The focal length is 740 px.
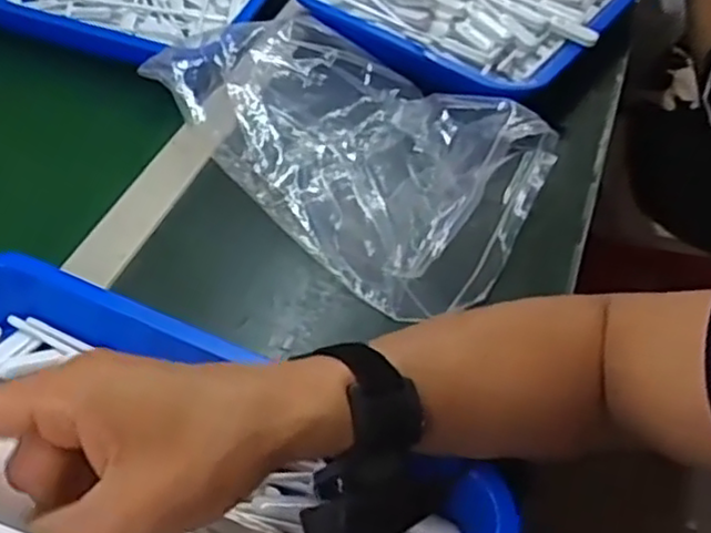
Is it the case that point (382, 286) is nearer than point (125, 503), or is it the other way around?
point (125, 503)

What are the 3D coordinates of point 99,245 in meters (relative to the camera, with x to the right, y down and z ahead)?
(-0.191, -0.016, 0.534)

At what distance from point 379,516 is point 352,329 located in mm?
183

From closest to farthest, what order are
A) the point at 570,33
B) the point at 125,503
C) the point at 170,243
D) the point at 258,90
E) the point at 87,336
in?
the point at 125,503 < the point at 87,336 < the point at 170,243 < the point at 258,90 < the point at 570,33

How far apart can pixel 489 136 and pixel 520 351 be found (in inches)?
9.70

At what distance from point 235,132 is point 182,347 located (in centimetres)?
20.7

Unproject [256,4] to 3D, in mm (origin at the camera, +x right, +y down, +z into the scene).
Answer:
(-102, -270, 752)

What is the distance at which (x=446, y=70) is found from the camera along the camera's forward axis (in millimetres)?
669

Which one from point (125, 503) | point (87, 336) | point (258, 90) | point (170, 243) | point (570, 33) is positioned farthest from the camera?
point (570, 33)

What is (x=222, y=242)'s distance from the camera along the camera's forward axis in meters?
0.54

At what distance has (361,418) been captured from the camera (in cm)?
34.0

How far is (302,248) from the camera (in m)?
0.55

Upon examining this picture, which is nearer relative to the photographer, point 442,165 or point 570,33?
point 442,165

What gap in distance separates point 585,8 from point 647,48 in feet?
1.24

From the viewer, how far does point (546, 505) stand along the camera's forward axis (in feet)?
2.03

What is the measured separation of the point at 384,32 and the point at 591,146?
207 mm

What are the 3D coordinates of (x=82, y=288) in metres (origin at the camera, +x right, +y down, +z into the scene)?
(-0.173, 0.014, 0.452)

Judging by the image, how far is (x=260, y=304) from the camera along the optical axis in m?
0.51

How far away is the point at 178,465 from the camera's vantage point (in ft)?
0.93

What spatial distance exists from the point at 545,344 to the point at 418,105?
31.1 centimetres

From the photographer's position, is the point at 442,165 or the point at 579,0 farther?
the point at 579,0

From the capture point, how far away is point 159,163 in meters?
0.59

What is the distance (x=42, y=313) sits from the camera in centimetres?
45.8
